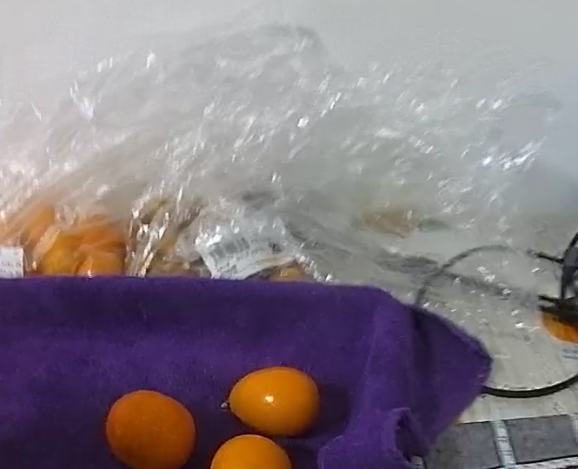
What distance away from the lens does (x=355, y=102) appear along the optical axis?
0.322m

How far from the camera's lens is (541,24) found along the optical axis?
362 mm

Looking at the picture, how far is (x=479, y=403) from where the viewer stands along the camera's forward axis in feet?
0.806

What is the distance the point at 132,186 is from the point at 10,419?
0.183m

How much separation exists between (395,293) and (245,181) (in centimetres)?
11.8

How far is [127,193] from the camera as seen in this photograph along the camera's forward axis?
1.216 ft

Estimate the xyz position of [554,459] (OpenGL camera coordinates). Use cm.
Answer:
(12.4, -9.6, -20.9)

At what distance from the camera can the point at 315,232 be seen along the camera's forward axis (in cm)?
32.4

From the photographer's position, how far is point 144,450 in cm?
20.2

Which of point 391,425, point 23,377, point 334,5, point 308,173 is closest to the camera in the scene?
point 391,425

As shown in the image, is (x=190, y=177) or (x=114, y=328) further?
(x=190, y=177)

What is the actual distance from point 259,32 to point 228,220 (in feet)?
0.485

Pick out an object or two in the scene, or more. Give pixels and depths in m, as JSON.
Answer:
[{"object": "purple towel", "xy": [120, 334], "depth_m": 0.294}]

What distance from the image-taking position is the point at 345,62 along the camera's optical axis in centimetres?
38.5

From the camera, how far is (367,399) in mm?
216

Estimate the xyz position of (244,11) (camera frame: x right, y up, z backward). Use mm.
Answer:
(-31, 167, -371)

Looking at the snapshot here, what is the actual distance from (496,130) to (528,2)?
149mm

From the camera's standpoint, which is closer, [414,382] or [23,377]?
[414,382]
